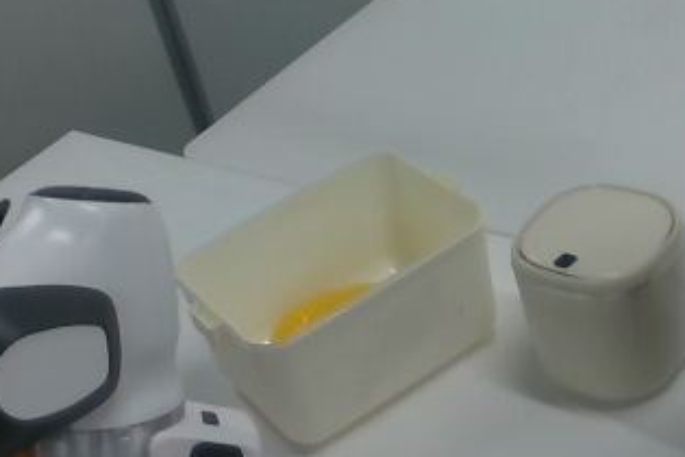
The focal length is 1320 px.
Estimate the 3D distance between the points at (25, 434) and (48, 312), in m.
0.063
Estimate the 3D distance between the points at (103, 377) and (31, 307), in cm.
6.0
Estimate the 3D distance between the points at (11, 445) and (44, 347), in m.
0.055
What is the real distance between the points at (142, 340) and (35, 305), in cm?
8.1
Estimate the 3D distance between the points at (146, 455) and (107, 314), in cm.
9.4
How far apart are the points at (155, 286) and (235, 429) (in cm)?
10.4
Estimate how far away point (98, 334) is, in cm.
70.5
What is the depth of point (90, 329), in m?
0.700
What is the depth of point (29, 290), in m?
0.687
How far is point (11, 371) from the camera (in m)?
0.664
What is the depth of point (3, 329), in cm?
66.3
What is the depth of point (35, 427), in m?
0.682
